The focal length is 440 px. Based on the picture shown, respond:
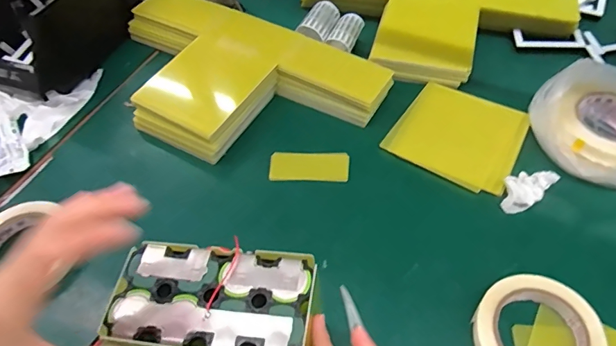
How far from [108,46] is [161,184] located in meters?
0.276

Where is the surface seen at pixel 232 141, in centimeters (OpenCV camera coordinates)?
(-9.8, -4.1, 57.6)

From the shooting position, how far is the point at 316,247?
1.637 ft

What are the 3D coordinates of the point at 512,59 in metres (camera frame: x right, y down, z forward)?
(0.309, -0.171, 0.644)

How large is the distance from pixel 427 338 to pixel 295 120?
0.324 m

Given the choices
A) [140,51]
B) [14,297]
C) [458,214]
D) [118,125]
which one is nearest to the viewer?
[14,297]

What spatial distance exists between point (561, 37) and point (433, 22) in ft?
0.654

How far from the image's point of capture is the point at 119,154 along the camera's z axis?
58.6 cm

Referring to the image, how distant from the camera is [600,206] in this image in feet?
1.600

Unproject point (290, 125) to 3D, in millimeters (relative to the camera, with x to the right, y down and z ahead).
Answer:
(-23, -64, 596)

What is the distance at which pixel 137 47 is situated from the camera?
0.717m

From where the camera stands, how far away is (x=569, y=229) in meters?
0.476

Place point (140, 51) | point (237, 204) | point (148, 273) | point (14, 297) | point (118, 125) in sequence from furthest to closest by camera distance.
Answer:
point (140, 51)
point (118, 125)
point (237, 204)
point (148, 273)
point (14, 297)

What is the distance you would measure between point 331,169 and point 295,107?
0.121m

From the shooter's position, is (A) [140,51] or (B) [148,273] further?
(A) [140,51]

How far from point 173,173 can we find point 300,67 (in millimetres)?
226

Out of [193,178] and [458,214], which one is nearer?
[458,214]

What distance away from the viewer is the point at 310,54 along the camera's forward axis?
2.037 feet

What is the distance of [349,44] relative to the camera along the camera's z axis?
2.142 ft

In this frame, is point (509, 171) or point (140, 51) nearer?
point (509, 171)

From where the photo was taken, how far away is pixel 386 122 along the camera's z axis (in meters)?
0.582

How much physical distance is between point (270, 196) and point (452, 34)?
36.3 centimetres

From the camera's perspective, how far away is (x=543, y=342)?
408 millimetres
